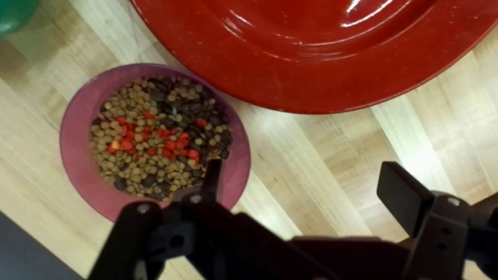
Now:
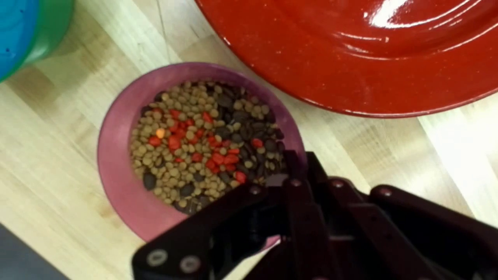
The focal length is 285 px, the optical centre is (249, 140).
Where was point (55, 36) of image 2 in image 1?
[24, 10]
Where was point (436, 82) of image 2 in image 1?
[380, 66]
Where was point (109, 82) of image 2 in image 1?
[79, 57]
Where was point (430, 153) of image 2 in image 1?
[378, 132]
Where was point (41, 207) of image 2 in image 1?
[15, 176]
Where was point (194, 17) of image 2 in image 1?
out of view
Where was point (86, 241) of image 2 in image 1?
[59, 210]
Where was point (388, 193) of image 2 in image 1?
on the gripper
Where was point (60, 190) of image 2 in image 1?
[33, 160]
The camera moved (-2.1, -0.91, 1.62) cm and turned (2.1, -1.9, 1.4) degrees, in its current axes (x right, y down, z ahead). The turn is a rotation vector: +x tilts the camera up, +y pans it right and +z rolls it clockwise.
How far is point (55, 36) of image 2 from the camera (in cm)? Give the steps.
In image 1: (24, 10)
Lens distortion: small
Without the rotation = (24, 10) rotated by (-2.1, 1.9, -1.4) degrees = (39, 31)
Shift in x = 39 - 55 = -16 px
Pixels from centre = 39 - 249 = -210 px
Depth = (focal length * move right - pixels from centre * move ahead) / shift = (285 * (-2.1) - (-210) * 1.62) / (-16) = (-598.5 - (-340.2)) / (-16) = -258.3 / (-16) = 16.1 cm
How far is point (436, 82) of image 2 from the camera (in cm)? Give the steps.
In image 1: (380, 66)
Lens distortion: small
Without the rotation = (380, 66) rotated by (-2.1, 1.9, -1.4) degrees = (389, 73)
Shift in x = 389 - 436 = -47 px
Pixels from centre = 389 - 249 = 140 px
Depth = (focal length * move right - pixels from centre * move ahead) / shift = (285 * (-2.1) - 140 * 1.62) / (-47) = (-598.5 - 226.8) / (-47) = -825.3 / (-47) = 17.6 cm
